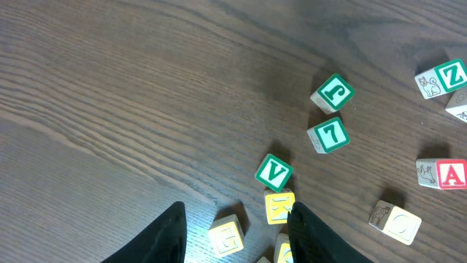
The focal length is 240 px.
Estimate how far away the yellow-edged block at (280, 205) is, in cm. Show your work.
Real size ≈ 3.0 cm
Edges: (279, 193), (282, 222)
Apparent size = sqrt((282 - 279)^2 + (222 - 193)^2) = 29 px
Depth = focal length * real size / apparent size = 240 * 3.0 / 29 = 24.8 cm
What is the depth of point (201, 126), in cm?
28.7
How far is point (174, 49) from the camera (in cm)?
29.8
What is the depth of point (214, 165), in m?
0.28
